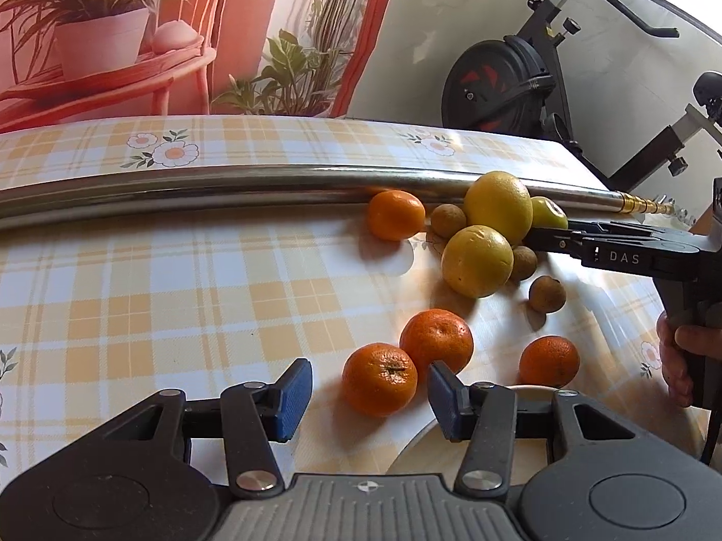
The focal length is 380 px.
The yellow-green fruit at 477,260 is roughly 46 millimeters across.
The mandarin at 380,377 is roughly 33 millimeters across.
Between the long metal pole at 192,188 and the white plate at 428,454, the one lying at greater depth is the long metal pole.
